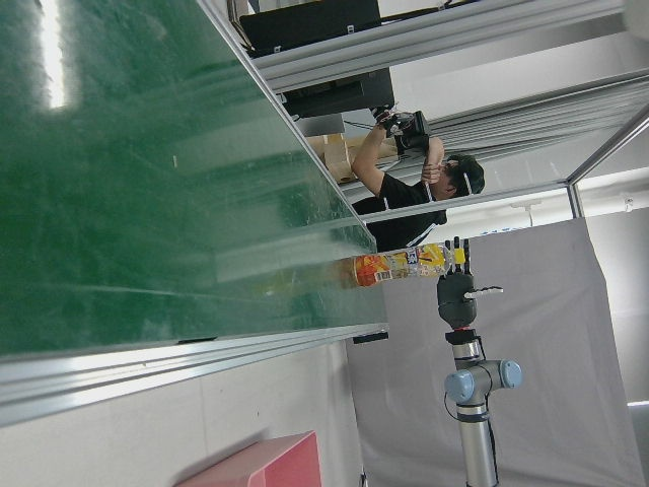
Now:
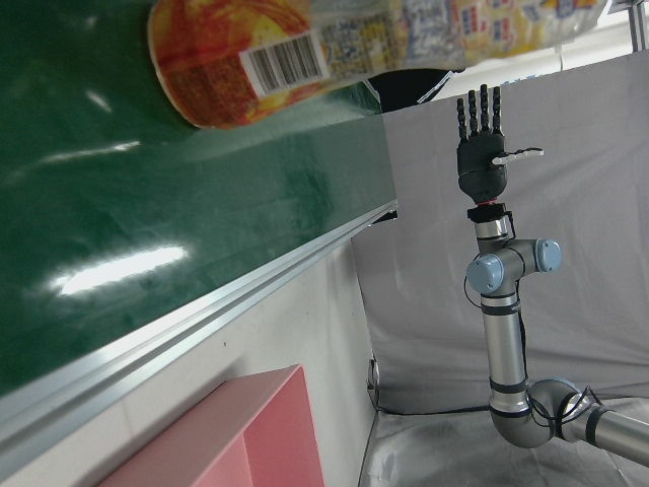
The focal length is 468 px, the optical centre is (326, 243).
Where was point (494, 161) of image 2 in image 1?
[466, 295]
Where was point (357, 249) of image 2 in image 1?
[353, 367]
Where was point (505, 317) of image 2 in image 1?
[477, 424]
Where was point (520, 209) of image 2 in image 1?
[492, 338]
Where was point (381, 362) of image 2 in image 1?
[371, 479]
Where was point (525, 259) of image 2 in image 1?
[492, 375]
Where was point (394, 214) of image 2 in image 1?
[385, 335]
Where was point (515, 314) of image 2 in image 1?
[485, 422]
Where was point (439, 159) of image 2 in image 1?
[424, 293]
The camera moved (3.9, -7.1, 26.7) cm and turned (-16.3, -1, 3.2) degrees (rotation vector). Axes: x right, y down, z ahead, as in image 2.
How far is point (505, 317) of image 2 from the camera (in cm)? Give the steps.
Match in image 1: (477, 424)
Lens distortion: small
Without the rotation = (477, 424) rotated by (16.3, 1, -3.2) degrees = (482, 275)
Shift in y = 275 − 317 = -42 px
Pixels from centre = 275 − 243 = 32 px
Depth = (focal length × move down − pixels from centre × move ahead) ÷ shift = (468 × (-7.1) − 32 × 26.7) ÷ (-42) = (-3322.8 − 854.4) ÷ (-42) = -4177.2 ÷ (-42) = 99.5 cm
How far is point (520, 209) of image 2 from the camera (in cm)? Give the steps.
Match in image 1: (492, 338)
Lens distortion: small
Without the rotation = (492, 338) rotated by (16.3, 1, -3.2) degrees = (500, 194)
Shift in x = 500 − 520 = -20 px
Pixels from centre = 500 − 326 = 174 px
Depth = (focal length × move right − pixels from centre × move ahead) ÷ shift = (468 × 3.9 − 174 × 26.7) ÷ (-20) = (1825.2 − 4645.8) ÷ (-20) = -2820.6 ÷ (-20) = 141.0 cm
